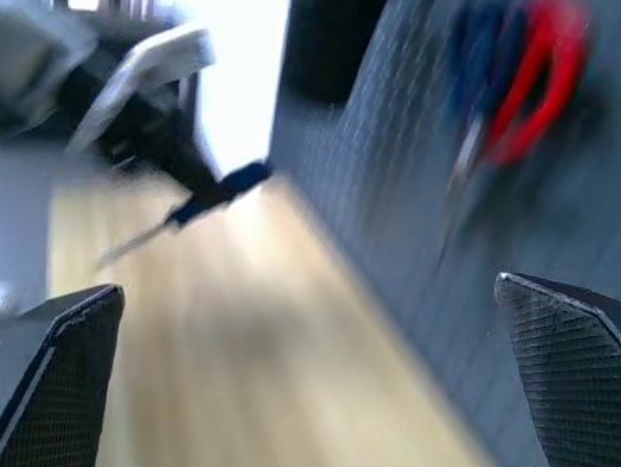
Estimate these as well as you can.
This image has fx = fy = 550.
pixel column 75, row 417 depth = 0.074 meters
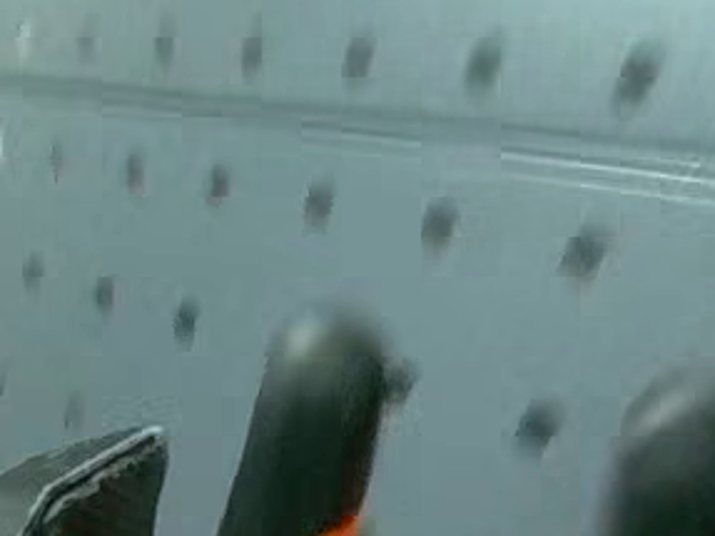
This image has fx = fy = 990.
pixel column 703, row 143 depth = 0.131 meters
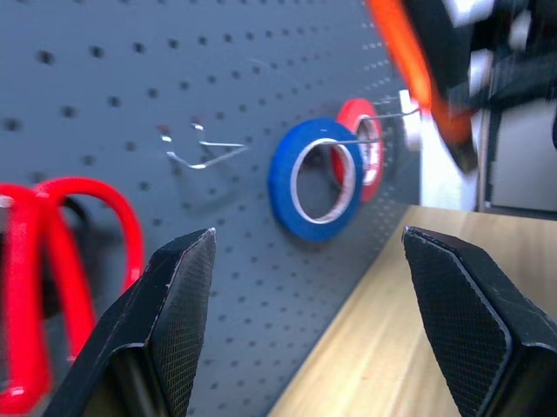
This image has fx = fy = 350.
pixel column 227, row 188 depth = 0.255 meters
